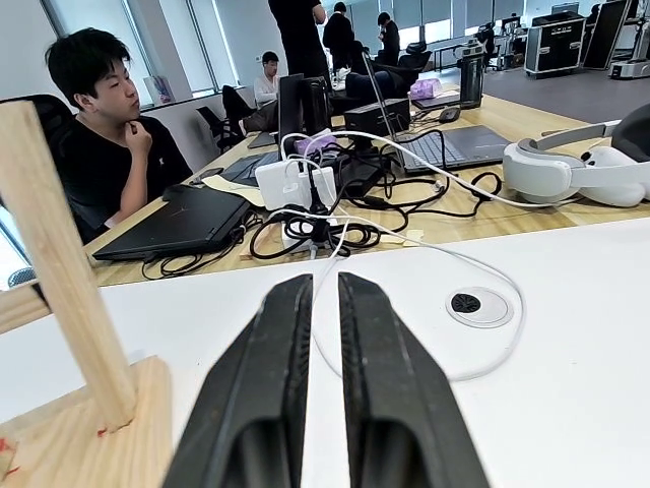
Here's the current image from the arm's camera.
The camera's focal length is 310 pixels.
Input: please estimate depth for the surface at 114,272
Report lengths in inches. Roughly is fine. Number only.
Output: 22
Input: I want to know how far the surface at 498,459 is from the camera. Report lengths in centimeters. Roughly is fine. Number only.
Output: 19
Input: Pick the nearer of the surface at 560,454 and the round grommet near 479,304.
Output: surface at 560,454
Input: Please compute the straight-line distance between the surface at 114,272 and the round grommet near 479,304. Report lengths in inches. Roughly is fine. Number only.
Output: 23
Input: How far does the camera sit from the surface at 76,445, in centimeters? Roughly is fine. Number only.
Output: 24
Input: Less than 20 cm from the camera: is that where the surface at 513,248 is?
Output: No
